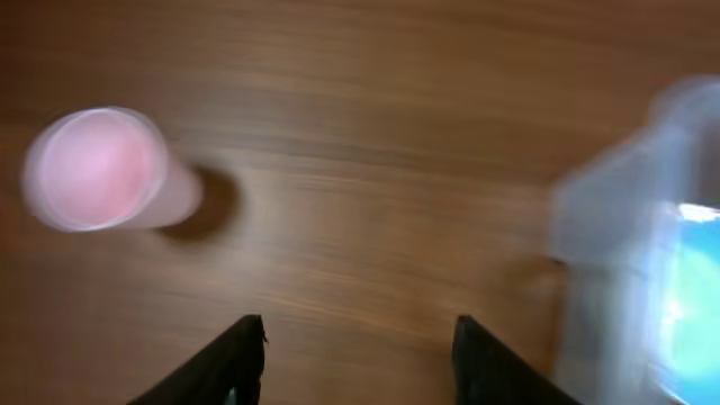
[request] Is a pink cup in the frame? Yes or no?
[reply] Yes.
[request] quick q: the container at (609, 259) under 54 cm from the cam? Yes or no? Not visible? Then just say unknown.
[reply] Yes.
